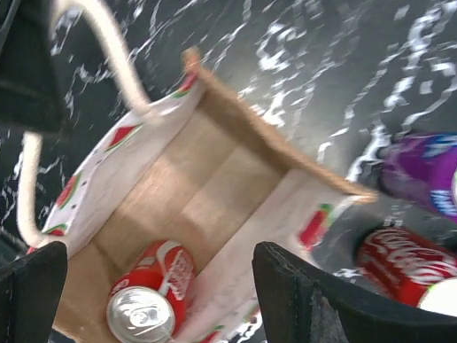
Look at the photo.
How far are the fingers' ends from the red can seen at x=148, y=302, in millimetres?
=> 133 millimetres
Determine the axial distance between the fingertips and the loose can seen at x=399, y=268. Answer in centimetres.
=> 5.1 centimetres
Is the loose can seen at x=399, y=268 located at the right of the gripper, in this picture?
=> yep
